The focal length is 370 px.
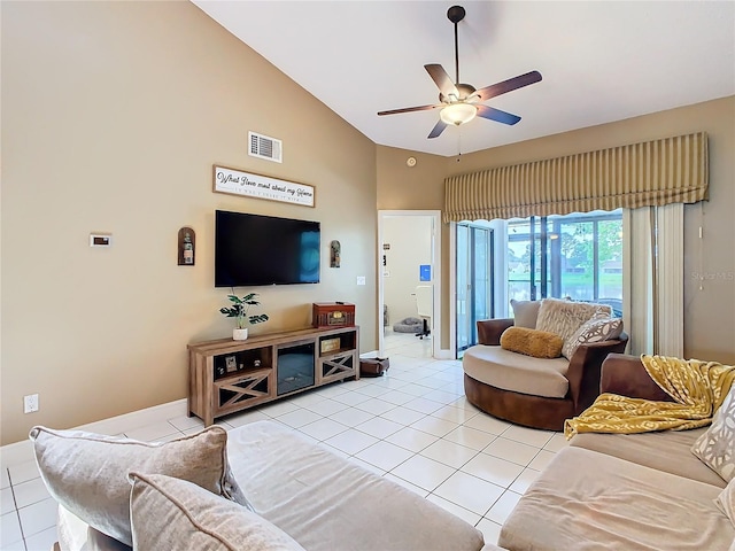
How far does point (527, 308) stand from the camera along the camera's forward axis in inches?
161

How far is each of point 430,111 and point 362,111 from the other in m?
0.83

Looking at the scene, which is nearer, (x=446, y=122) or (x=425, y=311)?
(x=446, y=122)

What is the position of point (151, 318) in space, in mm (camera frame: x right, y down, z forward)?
(-1845, 367, 3146)

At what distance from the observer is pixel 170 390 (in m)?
3.28

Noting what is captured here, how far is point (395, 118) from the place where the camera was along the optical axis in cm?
445

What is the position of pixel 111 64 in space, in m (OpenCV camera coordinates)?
(-2.01, -1.66, 2.91)

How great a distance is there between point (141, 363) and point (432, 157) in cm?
431

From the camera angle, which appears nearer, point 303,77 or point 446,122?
point 446,122

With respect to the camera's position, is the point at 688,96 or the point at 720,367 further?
the point at 688,96

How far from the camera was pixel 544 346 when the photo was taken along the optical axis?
3412 mm

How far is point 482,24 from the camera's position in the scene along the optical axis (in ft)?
9.50

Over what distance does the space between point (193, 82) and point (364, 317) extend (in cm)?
330

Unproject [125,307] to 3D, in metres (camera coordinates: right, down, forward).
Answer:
(-1.97, 0.26, 3.01)

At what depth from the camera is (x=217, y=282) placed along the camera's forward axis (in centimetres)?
349

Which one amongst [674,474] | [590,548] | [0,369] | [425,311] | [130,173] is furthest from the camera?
[425,311]

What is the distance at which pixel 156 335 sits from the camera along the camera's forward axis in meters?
3.19

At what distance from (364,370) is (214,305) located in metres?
1.95

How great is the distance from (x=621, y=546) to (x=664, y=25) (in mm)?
3419

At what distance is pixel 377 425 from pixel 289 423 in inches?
29.9

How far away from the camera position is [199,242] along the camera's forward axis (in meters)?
3.45

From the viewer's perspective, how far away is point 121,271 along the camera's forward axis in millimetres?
2975

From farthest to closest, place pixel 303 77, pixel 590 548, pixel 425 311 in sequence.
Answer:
pixel 425 311 > pixel 303 77 > pixel 590 548
